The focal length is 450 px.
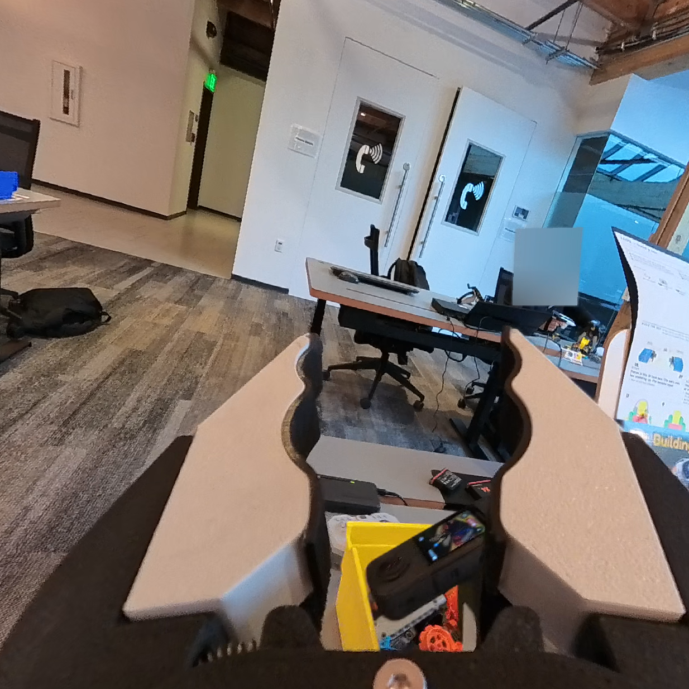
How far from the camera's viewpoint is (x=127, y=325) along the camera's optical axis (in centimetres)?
300.9

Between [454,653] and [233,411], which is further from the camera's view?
[233,411]

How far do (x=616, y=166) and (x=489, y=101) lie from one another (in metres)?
1.418

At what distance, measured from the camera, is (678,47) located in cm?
336.9

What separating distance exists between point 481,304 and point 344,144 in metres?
3.178

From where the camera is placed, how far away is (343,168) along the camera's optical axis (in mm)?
4558

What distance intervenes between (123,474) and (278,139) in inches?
142.55

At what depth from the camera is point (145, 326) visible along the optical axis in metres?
3.090

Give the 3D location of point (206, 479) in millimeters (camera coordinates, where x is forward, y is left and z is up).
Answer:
(85, 24, -25)

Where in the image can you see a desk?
[387, 297]

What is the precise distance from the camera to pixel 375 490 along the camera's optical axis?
653 millimetres

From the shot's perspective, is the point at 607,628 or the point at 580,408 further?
the point at 580,408

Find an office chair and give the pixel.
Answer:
(387, 360)

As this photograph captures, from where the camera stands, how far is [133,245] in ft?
16.734

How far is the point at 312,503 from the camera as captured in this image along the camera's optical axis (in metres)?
0.077

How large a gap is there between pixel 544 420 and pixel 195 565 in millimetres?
69

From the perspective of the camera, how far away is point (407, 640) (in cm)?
41.5

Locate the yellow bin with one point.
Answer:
(358, 587)

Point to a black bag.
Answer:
[51,311]

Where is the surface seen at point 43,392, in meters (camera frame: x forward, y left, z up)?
(2.084, 1.221, -0.214)

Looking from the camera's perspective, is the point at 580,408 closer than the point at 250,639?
No
